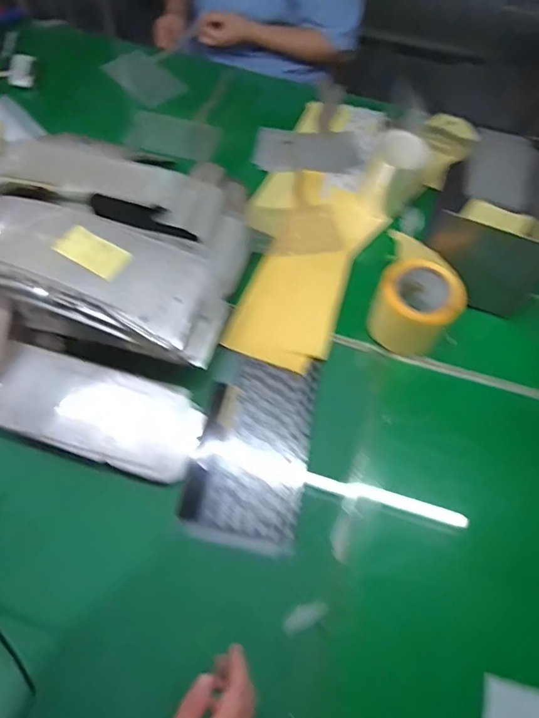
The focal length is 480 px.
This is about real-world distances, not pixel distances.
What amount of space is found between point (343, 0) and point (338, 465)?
42.66 inches

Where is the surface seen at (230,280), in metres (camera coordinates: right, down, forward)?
(-0.063, -0.128, 0.778)

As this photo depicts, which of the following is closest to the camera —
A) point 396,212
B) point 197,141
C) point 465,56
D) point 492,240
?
point 492,240

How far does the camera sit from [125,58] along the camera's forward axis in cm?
105.8

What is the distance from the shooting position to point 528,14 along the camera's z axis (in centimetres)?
157.6

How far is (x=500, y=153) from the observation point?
103.7cm

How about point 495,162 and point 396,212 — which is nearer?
point 396,212

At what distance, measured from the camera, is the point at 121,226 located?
2.234 feet

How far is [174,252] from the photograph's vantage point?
0.65 m

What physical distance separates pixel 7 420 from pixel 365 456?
0.52 m

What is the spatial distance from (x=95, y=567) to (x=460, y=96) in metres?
1.99

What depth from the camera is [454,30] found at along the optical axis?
1.66 m

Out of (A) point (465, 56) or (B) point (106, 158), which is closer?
(B) point (106, 158)

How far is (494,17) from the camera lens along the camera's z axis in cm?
162.0

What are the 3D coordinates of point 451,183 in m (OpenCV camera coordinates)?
(0.356, -0.343, 0.939)

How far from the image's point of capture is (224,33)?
1.15m

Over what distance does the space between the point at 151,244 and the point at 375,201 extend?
45.8cm

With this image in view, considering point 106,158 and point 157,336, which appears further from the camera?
point 106,158

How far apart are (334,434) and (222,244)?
13.70 inches

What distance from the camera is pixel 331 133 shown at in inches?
40.30

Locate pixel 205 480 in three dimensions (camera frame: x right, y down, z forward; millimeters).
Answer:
(-85, 162, 639)

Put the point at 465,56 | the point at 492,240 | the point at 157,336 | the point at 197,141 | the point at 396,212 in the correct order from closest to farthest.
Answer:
the point at 157,336 → the point at 492,240 → the point at 396,212 → the point at 197,141 → the point at 465,56

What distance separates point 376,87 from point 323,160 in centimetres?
111.2
